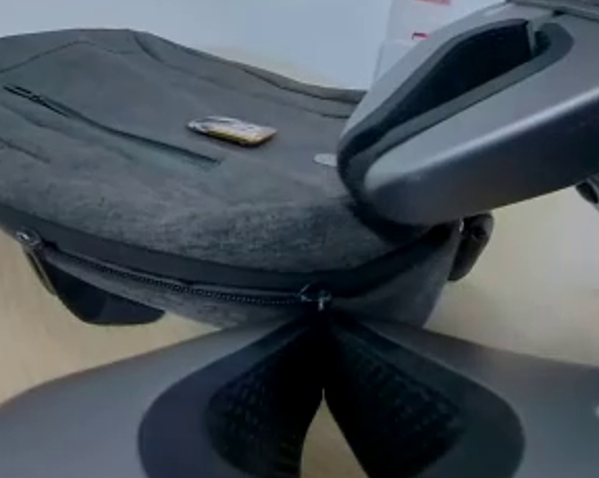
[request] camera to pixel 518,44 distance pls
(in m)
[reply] 0.091
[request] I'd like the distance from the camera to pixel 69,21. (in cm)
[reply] 50.9
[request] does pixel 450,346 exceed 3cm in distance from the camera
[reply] yes
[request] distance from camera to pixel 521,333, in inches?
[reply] 6.9
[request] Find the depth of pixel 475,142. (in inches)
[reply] 2.5
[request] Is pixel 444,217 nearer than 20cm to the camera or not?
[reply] yes
